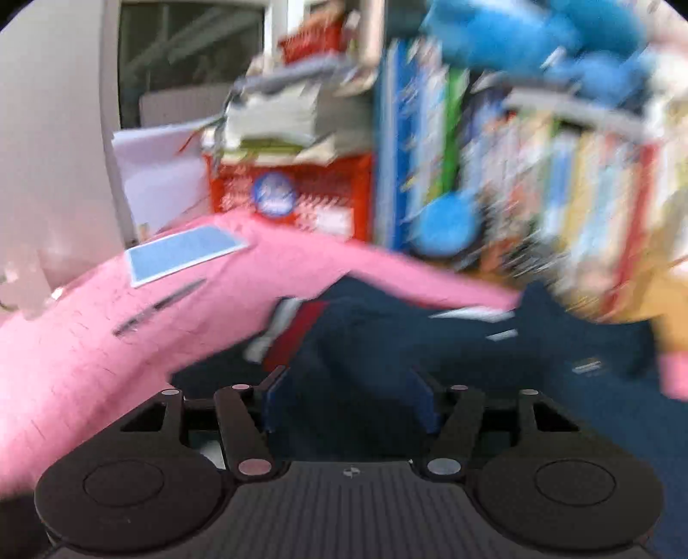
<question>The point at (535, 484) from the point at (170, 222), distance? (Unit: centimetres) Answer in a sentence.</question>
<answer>That's roughly 64.7 centimeters.</answer>
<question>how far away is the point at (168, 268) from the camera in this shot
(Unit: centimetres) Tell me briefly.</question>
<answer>39.3 centimeters, roughly.</answer>
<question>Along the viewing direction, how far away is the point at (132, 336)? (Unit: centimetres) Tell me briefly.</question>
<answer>About 27.1 centimeters.</answer>
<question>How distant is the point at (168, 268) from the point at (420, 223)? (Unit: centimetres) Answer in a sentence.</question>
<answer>My estimate is 33.9 centimeters.</answer>
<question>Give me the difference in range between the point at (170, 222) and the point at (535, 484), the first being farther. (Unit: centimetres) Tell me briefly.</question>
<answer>Approximately 49.2 centimeters.</answer>
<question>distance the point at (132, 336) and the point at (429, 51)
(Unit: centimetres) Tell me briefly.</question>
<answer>Looks like 45.6 centimeters.</answer>
